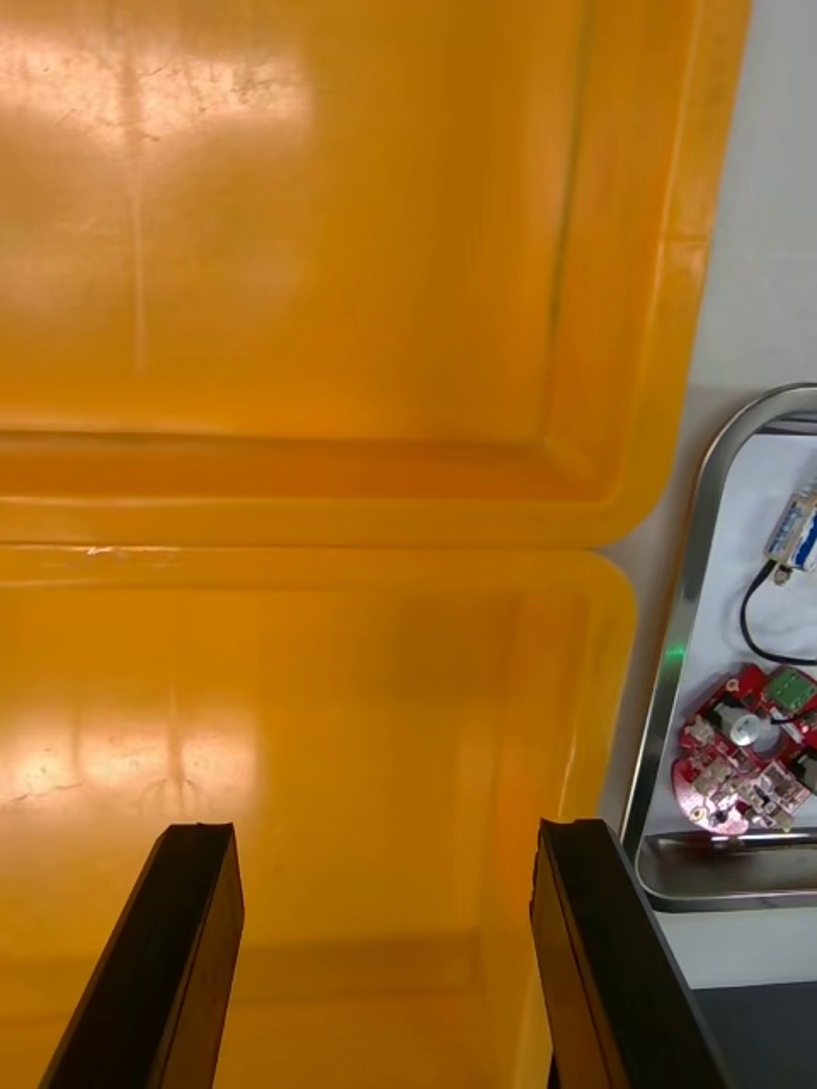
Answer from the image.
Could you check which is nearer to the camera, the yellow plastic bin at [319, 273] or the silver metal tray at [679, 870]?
yellow plastic bin
